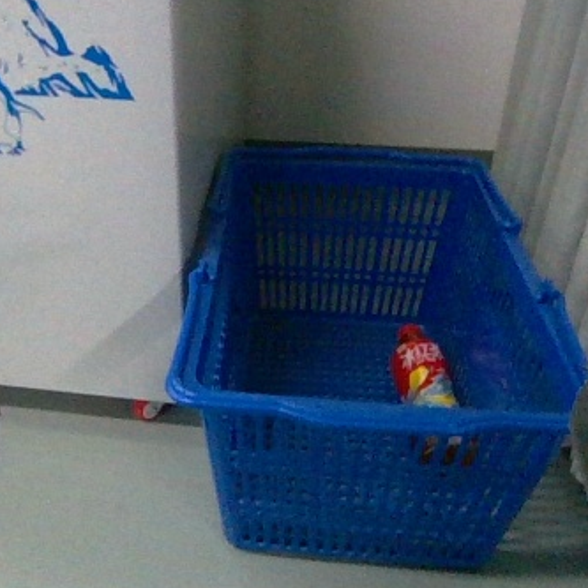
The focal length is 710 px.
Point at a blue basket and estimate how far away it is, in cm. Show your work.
Location: (362, 475)
Edges: (180, 335), (584, 377)
Span in pixels = √((584 − 180)² + (377 − 335)²) = 406 px
True span ≈ 31.9 cm
Depth = focal length × true span ÷ span in pixels = 710 × 31.9 ÷ 406 = 55.8 cm
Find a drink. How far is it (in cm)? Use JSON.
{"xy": [419, 368], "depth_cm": 80.4}
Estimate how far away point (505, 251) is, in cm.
68.9
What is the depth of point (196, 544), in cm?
72.0
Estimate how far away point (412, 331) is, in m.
0.878
